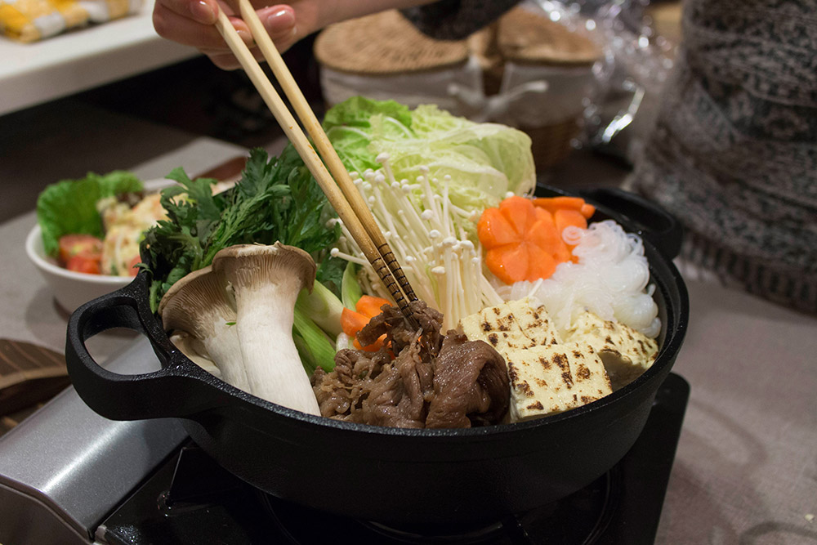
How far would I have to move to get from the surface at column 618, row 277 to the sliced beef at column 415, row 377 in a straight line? around 0.154m
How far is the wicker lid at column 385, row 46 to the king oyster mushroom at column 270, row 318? around 0.577m
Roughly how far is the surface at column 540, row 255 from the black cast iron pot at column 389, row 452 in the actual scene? around 0.192m
